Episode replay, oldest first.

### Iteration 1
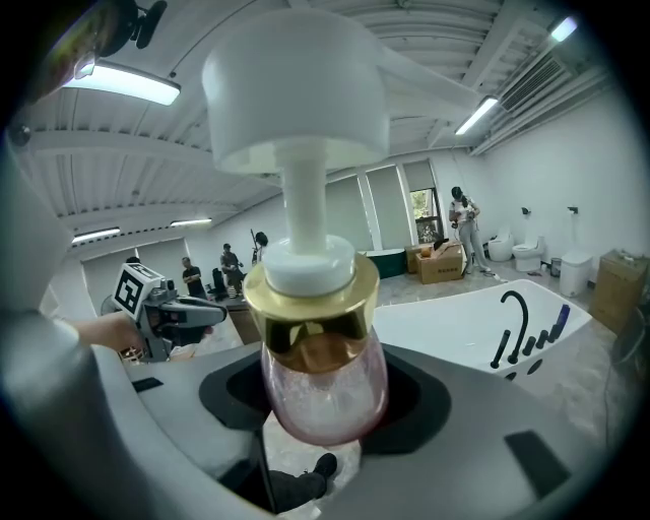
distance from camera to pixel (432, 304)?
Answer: Around 106 centimetres.
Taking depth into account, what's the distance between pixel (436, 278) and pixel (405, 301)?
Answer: Around 84 centimetres.
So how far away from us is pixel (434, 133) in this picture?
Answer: Around 224 centimetres.

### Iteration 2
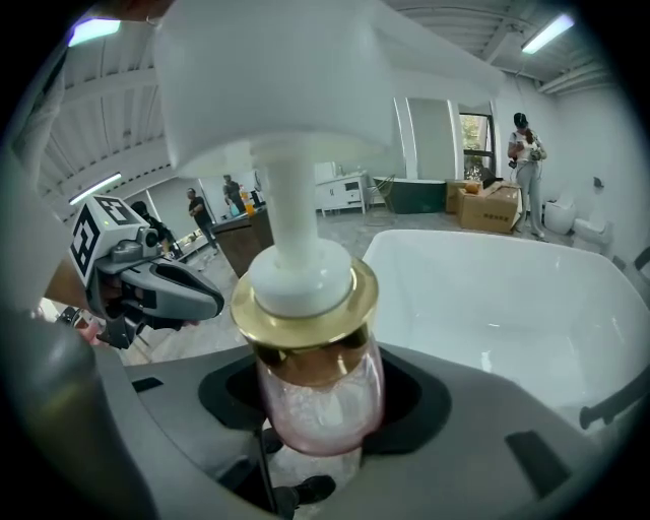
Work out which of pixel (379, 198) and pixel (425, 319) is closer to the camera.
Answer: Pixel (425, 319).
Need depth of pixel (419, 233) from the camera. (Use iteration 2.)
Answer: Around 63 centimetres.
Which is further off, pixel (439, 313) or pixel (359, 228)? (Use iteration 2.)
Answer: Pixel (359, 228).
